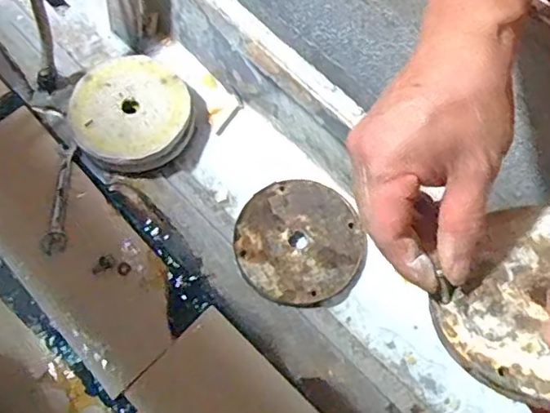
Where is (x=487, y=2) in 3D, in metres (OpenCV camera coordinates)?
(0.105, -0.101, 0.284)

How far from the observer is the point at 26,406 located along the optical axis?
0.505 m

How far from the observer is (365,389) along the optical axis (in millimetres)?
510

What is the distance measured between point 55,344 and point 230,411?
172 mm

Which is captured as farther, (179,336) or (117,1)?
(117,1)

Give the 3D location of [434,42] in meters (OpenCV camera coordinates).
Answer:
(0.083, -0.085, 0.298)

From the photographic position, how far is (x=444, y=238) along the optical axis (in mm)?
302

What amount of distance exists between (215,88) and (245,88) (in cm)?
4.1

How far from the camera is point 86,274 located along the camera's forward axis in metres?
0.547

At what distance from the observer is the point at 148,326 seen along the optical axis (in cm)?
53.0

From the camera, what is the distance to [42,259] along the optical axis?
55.8 cm

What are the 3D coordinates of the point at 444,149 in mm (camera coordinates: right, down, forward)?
(83, -28, 280)

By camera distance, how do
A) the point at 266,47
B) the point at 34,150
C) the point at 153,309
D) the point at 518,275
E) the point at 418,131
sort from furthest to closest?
the point at 34,150 > the point at 153,309 > the point at 266,47 > the point at 518,275 > the point at 418,131

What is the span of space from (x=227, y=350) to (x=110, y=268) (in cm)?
13.7

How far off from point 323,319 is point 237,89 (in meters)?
0.254

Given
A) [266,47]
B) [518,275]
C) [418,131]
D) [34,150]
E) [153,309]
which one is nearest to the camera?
[418,131]

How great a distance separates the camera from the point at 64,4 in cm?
69.1

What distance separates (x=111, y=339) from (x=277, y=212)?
0.195m

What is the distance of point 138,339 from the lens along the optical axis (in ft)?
1.727

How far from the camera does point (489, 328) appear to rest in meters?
0.304

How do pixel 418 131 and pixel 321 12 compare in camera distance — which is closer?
pixel 418 131

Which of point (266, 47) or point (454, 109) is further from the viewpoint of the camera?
point (266, 47)

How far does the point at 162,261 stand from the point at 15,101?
0.245 metres
